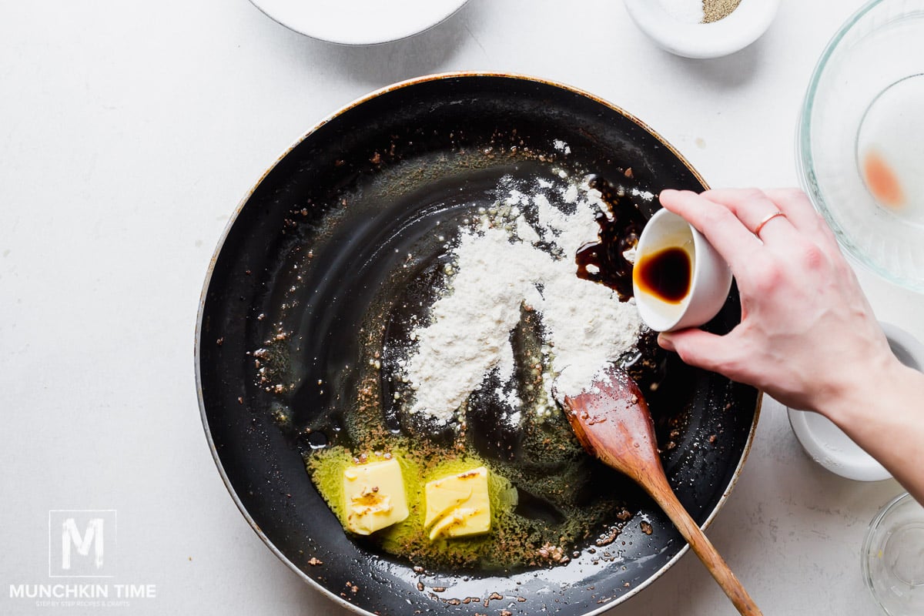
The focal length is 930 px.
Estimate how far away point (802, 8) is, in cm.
52.6
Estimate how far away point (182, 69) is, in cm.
53.1
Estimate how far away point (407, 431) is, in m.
0.508
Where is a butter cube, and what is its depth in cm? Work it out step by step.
Position in the image: (374, 496)
Opposite edges: (364, 533), (383, 460)
Size in the image = sqrt((383 - 364)^2 + (533 - 460)^2) = 75 px
Actual size: about 4.0 cm
Distance from the camera = focal length * actual size / size in the image = 930 * 4.0 / 75 = 49.6 cm
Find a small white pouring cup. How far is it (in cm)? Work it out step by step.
Position in the image: (701, 277)
Opposite edges: (670, 212), (691, 326)
Size in the image = sqrt((691 - 670)^2 + (326 - 212)^2) = 116 px
Actual size: about 5.5 cm
Distance from the camera = focal length * actual size / size in the image = 930 * 5.5 / 116 = 44.1 cm
